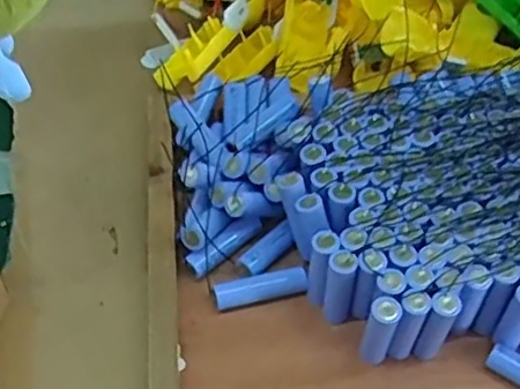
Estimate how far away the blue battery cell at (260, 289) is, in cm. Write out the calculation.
Edge pixels: (213, 298), (307, 277)
Actual size ≈ 6.8 cm
Size in the image = √((307 - 213)² + (298 - 277)²) = 96 px
Focal length ≈ 730 px
Distance = focal length · actual size / size in the image = 730 · 6.8 / 96 = 51.7 cm
